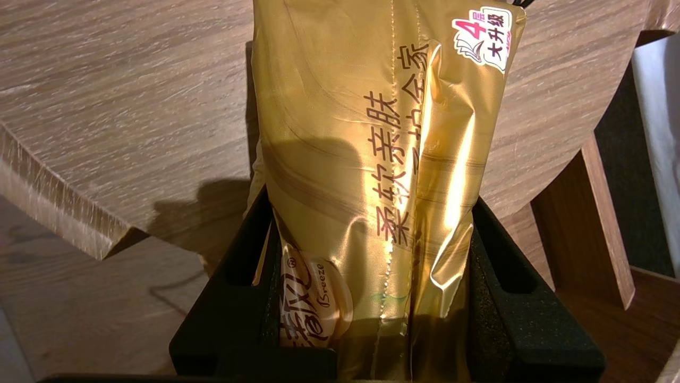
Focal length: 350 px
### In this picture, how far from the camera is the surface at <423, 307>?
~7.8 centimetres

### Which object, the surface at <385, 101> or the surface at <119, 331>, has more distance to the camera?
the surface at <119, 331>

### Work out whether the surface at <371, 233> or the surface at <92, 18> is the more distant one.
the surface at <92, 18>

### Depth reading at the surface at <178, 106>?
~17.1 centimetres

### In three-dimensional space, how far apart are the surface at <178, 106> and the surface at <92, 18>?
~5.4 centimetres

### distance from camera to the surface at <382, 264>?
~7.4 centimetres

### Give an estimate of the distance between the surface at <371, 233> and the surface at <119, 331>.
~82.2 centimetres

